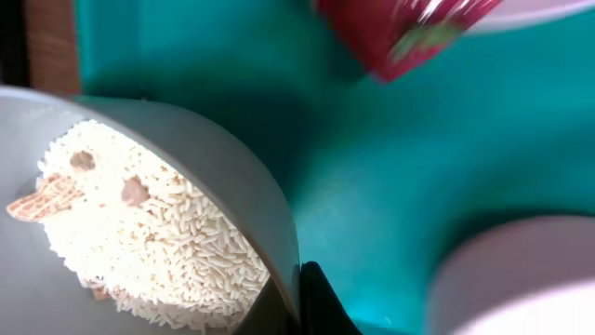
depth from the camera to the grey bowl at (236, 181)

Approximately 7.8 centimeters

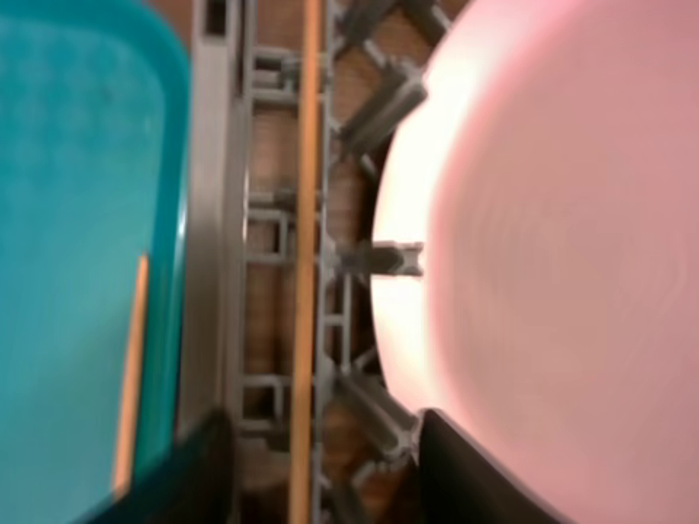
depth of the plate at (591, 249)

Approximately 22.2 centimeters

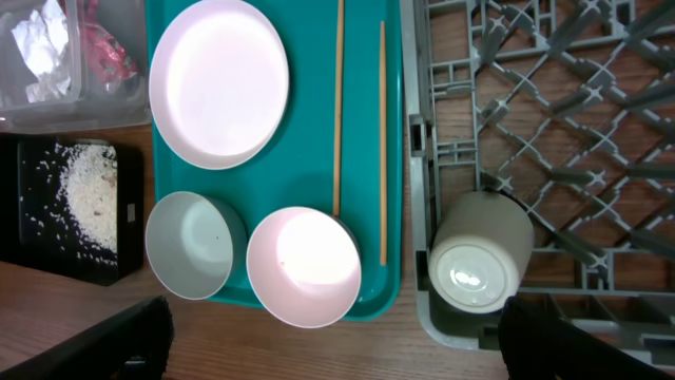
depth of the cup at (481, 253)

Approximately 21.6 centimeters

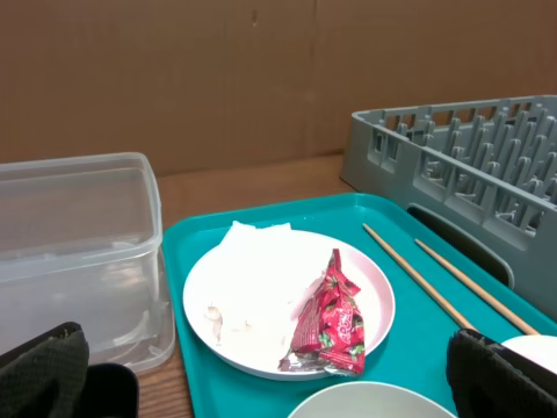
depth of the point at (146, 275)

Approximately 26.5 centimeters

